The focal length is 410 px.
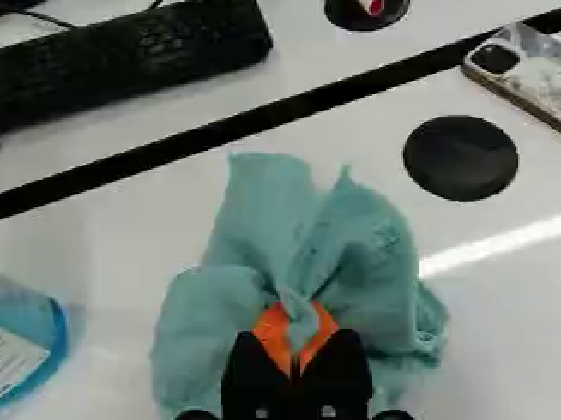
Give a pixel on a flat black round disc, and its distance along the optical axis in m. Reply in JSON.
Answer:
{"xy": [460, 158], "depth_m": 0.339}

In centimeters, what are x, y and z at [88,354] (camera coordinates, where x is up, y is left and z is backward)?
(-10.6, 14.1, -29.5)

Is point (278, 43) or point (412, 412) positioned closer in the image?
point (412, 412)

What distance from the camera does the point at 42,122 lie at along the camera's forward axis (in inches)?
17.13

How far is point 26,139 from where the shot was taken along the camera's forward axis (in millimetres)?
425

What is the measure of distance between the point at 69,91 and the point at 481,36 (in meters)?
0.405

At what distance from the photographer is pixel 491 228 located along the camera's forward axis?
0.304m

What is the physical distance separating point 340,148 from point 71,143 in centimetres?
26.2

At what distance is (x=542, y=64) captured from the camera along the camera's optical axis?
37.1 centimetres

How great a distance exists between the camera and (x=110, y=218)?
362 mm

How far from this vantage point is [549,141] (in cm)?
33.8

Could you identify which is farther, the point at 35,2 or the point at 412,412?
the point at 35,2

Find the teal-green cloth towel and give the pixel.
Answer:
(371,271)

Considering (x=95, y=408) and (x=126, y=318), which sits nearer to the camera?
(x=95, y=408)

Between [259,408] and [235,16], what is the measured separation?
417mm

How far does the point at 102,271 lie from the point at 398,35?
14.18 inches

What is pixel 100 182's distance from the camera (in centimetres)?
40.2

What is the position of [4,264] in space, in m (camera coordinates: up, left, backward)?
(-0.047, 0.235, -0.351)

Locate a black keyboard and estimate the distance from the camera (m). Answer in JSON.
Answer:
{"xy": [72, 71], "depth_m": 0.427}

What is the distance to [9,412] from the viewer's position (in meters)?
0.278
